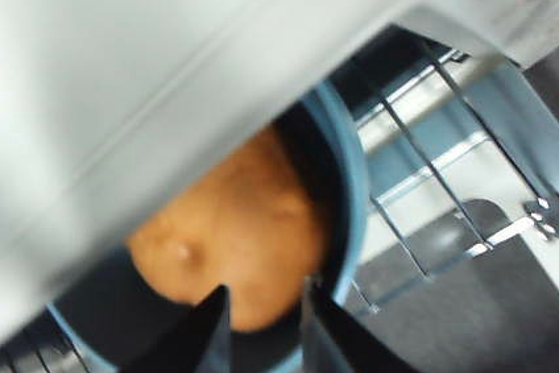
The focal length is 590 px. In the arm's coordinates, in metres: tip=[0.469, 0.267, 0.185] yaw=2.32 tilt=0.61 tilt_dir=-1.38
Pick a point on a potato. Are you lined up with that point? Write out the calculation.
Potato: at (236, 231)
Where the gripper would land, going straight down: (332, 273)
Error right in the picture ≈ -0.026 m
Error up in the picture ≈ 0.010 m
Picture right, in the arm's axes = (cos(yaw), sin(yaw)) = (cos(2.32), sin(2.32)) = (-0.681, 0.732)
Picture up, in the arm's axes = (-sin(yaw), cos(yaw)) = (-0.732, -0.681)
Move = error right × picture right + error up × picture up = -0.026 × (-0.681, 0.732) + 0.010 × (-0.732, -0.681) = (0.010, -0.026) m
Goal = tip + move = (0.469, 0.267) + (0.010, -0.026) = (0.479, 0.241) m
Length of the move = √(0.010² + (-0.026)²) = 0.028 m
Lined up (within 0.02 m)? 0.028 ≥ 0.02, so no
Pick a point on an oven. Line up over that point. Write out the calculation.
Oven: at (38, 41)
Where the gripper would land, going straight down: (332, 273)
Error right in the picture ≈ -0.015 m
Error up in the picture ≈ 0.050 m
Picture right, in the arm's axes = (cos(yaw), sin(yaw)) = (cos(2.32), sin(2.32)) = (-0.681, 0.732)
Picture up, in the arm's axes = (-sin(yaw), cos(yaw)) = (-0.732, -0.681)
Move = error right × picture right + error up × picture up = -0.015 × (-0.681, 0.732) + 0.050 × (-0.732, -0.681) = (-0.026, -0.045) m
Goal = tip + move = (0.469, 0.267) + (-0.026, -0.045) = (0.443, 0.222) m
Length of the move = √((-0.026)² + (-0.045)²) = 0.052 m
Lined up before the move (within 0.02 m)? 0.052 ≥ 0.02, so no
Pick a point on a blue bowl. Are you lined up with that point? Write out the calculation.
Blue bowl: at (352, 186)
Where the gripper would land, going straight down: (332, 273)
Error right in the picture ≈ 0.005 m
Error up in the picture ≈ 0.024 m
Picture right, in the arm's axes = (cos(yaw), sin(yaw)) = (cos(2.32), sin(2.32)) = (-0.681, 0.732)
Picture up, in the arm's axes = (-sin(yaw), cos(yaw)) = (-0.732, -0.681)
Move = error right × picture right + error up × picture up = 0.005 × (-0.681, 0.732) + 0.024 × (-0.732, -0.681) = (-0.021, -0.013) m
Goal = tip + move = (0.469, 0.267) + (-0.021, -0.013) = (0.448, 0.254) m
Length of the move = √((-0.021)² + (-0.013)²) = 0.025 m
Lined up (within 0.02 m)? 0.025 ≥ 0.02, so no
